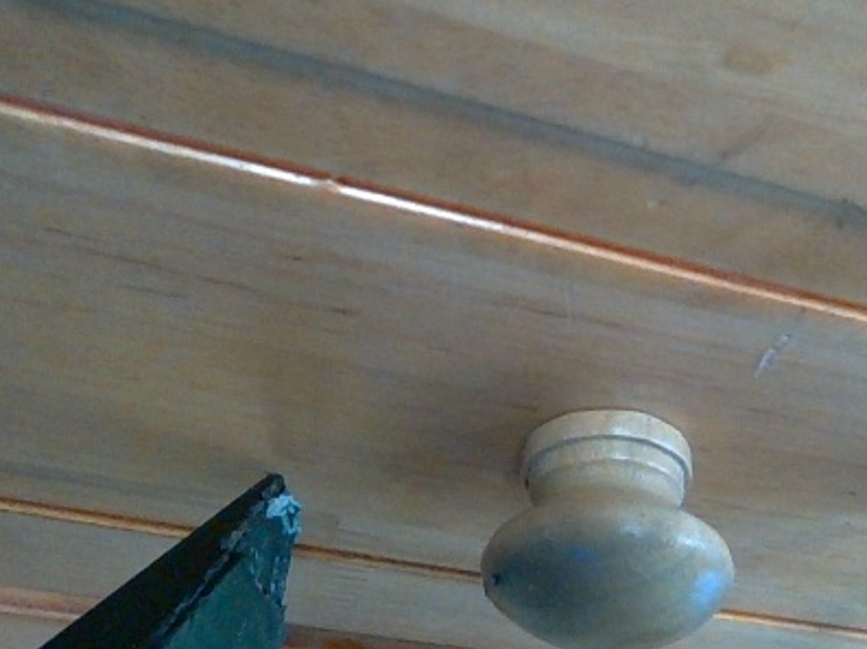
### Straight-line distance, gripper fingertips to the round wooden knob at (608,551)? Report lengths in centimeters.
roughly 2.1 cm

